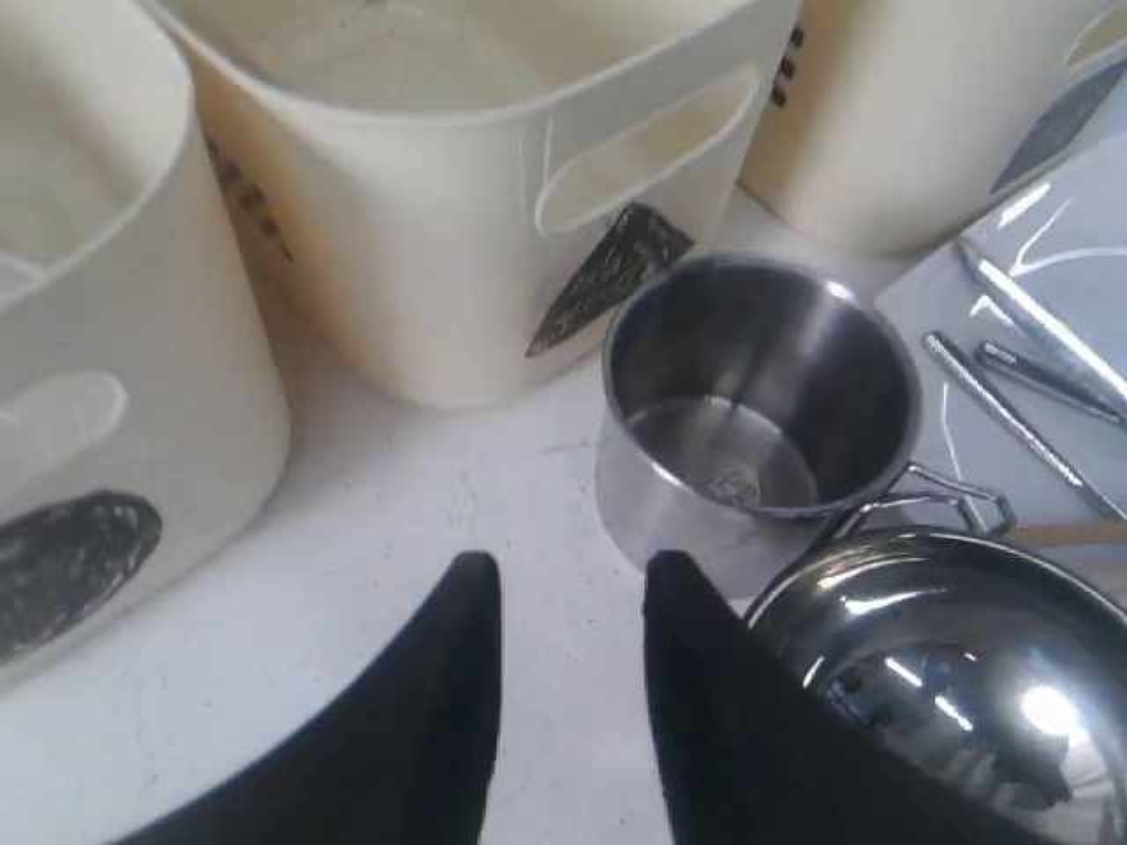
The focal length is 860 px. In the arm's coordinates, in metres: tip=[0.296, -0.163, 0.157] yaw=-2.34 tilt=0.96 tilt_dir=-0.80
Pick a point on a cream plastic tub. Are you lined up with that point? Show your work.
Cream plastic tub: at (460, 176)
Going straight down, the gripper lands at: (545, 799)
Offset right in the image ≈ -0.023 m
Offset up in the image ≈ 0.106 m
Image right, in the arm's axes = (cos(yaw), sin(yaw)) = (cos(-2.34), sin(-2.34)) = (-0.696, -0.718)
Image up, in the arm's axes = (-sin(yaw), cos(yaw)) = (0.718, -0.696)
Move = offset right * image right + offset up * image up = -0.023 * (-0.696, -0.718) + 0.106 * (0.718, -0.696) = (0.092, -0.057) m
Goal = tip + move = (0.296, -0.163) + (0.092, -0.057) = (0.388, -0.220) m
Distance to move = sqrt(0.092^2 + (-0.057)^2) = 0.108 m
Lined up (within 0.02 m)? 0.108 >= 0.02, so no
